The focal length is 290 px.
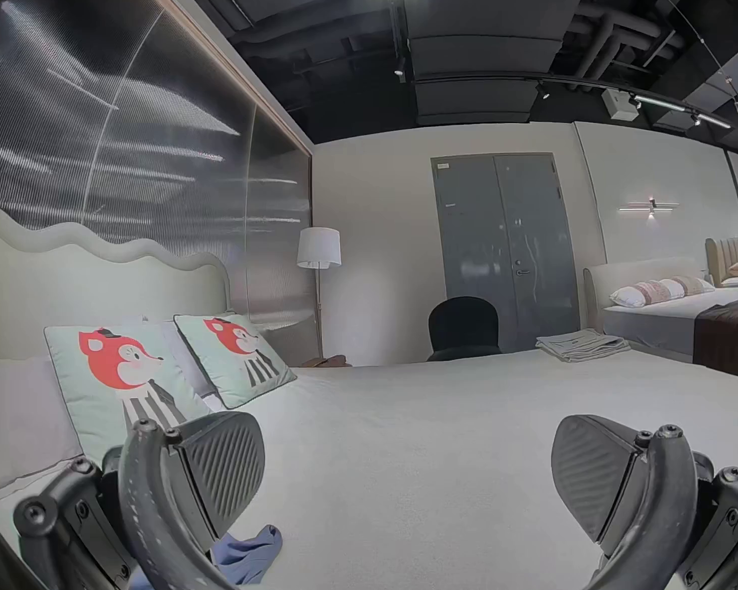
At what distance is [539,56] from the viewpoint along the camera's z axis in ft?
5.02

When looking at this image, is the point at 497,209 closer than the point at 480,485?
No

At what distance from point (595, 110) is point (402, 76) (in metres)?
2.73

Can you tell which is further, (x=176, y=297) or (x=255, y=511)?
(x=176, y=297)

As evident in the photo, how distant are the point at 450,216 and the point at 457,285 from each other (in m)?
0.71

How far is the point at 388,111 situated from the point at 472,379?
3172mm

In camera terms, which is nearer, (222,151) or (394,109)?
(222,151)

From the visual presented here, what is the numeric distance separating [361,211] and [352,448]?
105.55 inches

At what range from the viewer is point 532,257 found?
8.465 feet

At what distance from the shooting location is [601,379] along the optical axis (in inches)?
24.26

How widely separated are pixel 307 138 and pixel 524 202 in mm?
2497

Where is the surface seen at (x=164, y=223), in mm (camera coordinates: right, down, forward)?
(-1027, -334, 1171)

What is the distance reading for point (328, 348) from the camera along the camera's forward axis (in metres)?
2.92

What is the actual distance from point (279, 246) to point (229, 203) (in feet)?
2.31

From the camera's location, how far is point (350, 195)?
297.6cm

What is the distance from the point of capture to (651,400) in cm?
39.9

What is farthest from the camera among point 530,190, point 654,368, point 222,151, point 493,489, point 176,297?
point 530,190

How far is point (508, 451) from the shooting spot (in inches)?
16.92

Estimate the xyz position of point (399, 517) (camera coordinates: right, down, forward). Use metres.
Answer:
(0.029, 0.310, 0.318)

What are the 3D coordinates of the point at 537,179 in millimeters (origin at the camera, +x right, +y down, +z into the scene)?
(1805, -1272, 2557)

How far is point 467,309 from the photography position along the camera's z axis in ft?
6.24

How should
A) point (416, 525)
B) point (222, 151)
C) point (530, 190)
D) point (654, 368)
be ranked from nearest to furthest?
point (416, 525) → point (654, 368) → point (222, 151) → point (530, 190)

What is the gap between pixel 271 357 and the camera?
44.43 inches
